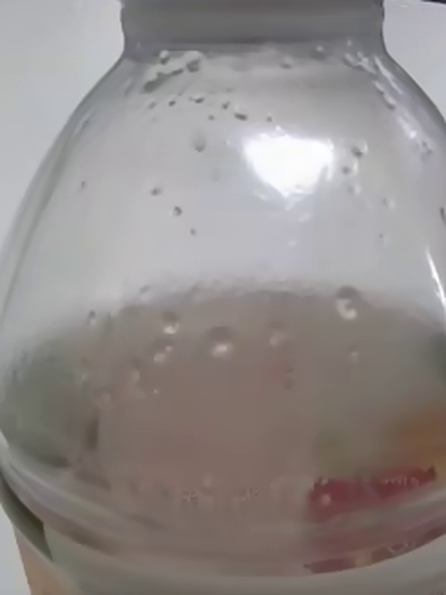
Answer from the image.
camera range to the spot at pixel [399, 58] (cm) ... 65.9
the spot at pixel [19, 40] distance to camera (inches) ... 23.6
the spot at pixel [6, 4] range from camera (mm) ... 662
